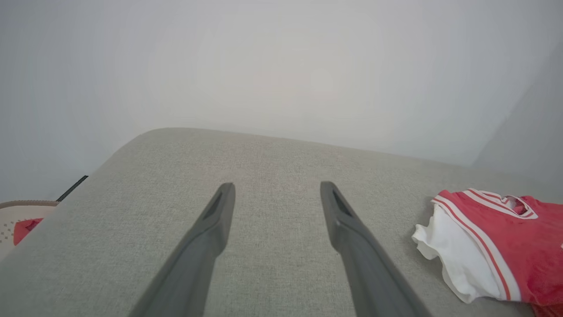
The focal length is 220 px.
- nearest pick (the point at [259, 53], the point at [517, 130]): The point at [259, 53].
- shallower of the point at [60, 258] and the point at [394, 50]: The point at [60, 258].
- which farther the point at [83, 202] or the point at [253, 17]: The point at [253, 17].
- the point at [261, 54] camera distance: 20.7 in.
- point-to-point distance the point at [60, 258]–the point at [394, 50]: 27.8 in.
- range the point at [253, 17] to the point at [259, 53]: 3.0 in.
